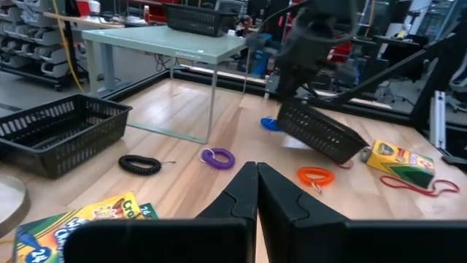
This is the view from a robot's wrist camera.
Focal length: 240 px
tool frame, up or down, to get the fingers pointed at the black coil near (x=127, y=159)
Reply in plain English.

To aim directly at the black coil near (x=127, y=159), the end effector must shift, in its own frame, down.

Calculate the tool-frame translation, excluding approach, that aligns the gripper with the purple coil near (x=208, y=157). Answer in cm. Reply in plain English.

To center the purple coil near (x=208, y=157) on the tool axis, the gripper moves 5.4 centimeters left and 10.9 centimeters down.

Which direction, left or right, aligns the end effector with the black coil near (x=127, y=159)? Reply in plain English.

I'd say left.

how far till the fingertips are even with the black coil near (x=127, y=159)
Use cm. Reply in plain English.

21.0 centimeters along the approach axis.

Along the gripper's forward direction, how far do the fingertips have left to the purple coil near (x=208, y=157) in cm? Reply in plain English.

I'd say 24.6 centimeters.

